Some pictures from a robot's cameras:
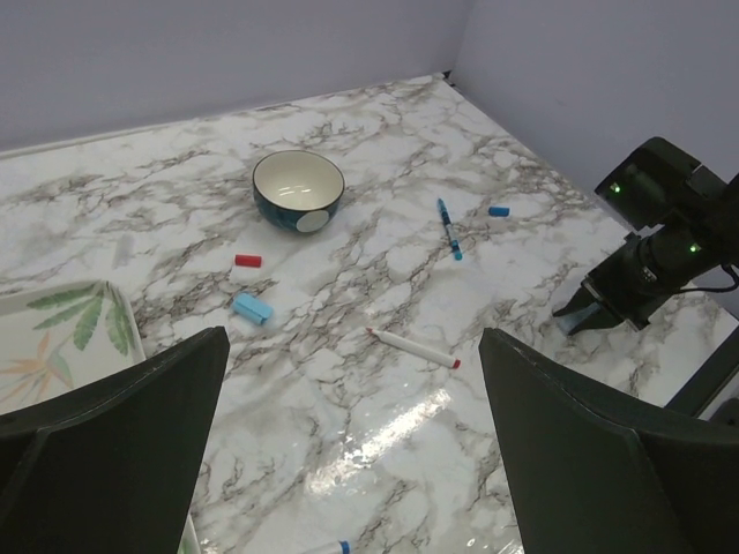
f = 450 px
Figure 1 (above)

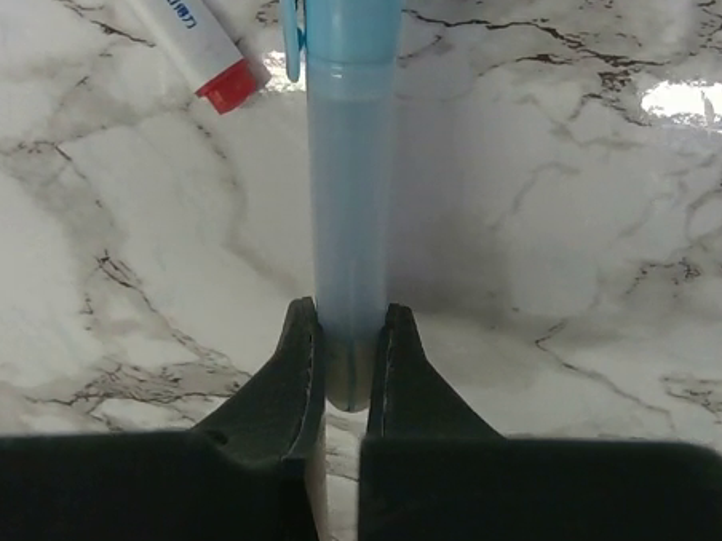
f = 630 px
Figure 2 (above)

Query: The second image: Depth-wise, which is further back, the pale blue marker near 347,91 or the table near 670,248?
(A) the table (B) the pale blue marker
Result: A
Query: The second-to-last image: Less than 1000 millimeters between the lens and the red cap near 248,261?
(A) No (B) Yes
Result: B
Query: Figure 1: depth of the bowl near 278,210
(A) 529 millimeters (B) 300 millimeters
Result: A
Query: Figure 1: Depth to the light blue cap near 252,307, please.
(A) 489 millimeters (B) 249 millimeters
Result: A
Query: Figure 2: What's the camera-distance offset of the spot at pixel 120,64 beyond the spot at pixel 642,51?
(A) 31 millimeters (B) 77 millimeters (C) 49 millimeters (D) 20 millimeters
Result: A
